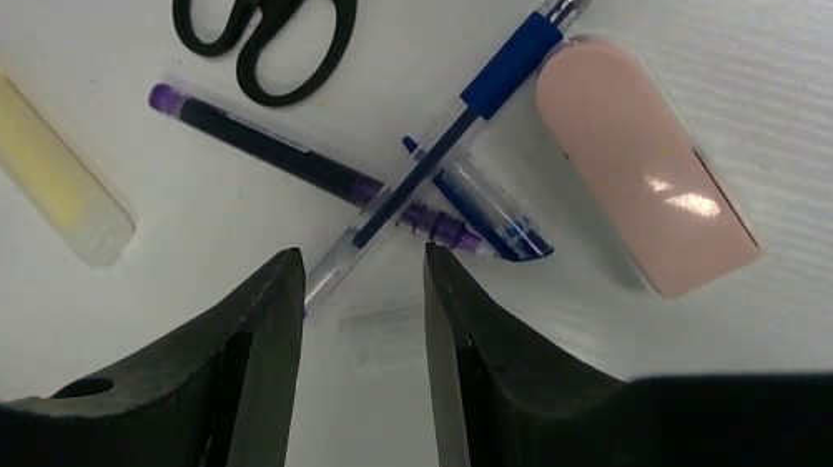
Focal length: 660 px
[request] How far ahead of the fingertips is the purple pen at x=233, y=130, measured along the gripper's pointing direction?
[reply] 6.1 cm
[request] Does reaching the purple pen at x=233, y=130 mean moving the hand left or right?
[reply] Left
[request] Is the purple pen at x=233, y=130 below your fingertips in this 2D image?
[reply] No
